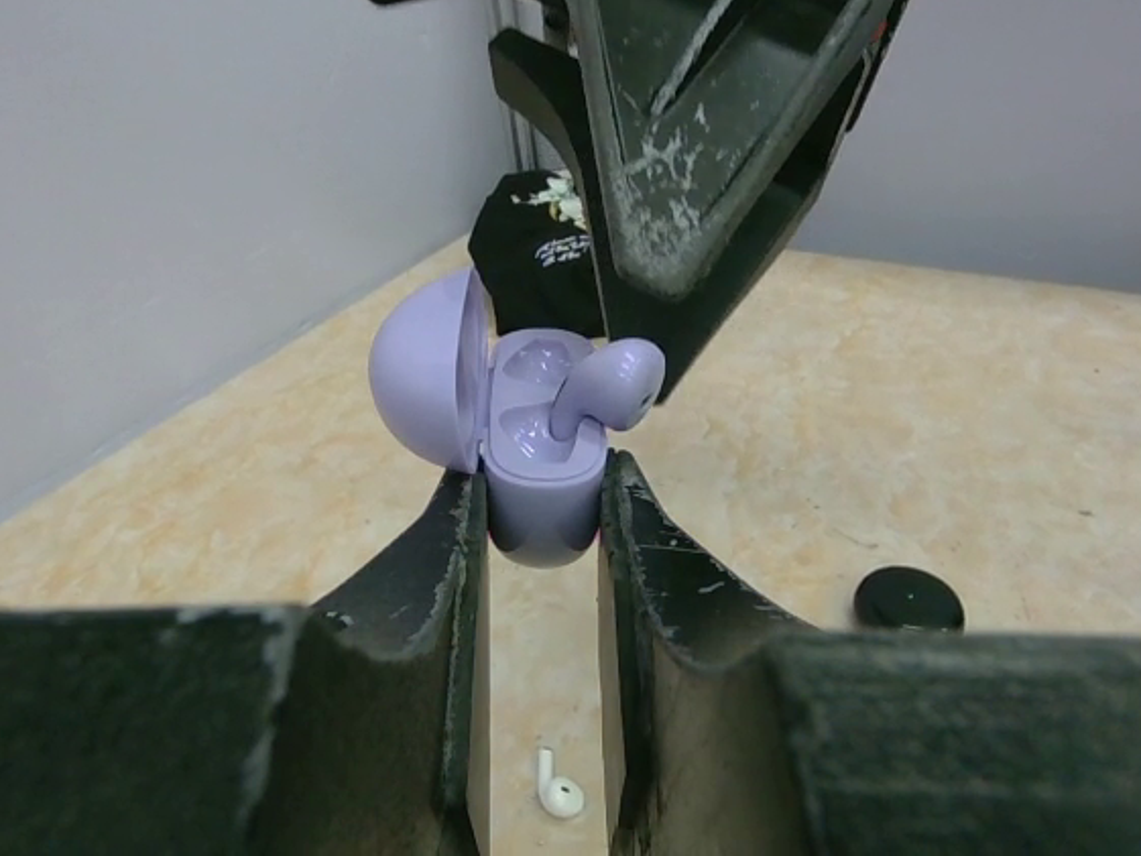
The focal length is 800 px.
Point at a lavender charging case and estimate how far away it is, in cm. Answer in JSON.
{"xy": [466, 409], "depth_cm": 12.5}
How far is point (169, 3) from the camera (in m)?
0.581
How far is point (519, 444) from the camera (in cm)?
12.7
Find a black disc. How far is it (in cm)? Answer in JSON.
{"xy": [895, 596], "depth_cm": 37.7}
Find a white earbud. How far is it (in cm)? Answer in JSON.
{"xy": [562, 796], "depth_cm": 32.5}
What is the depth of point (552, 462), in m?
0.124
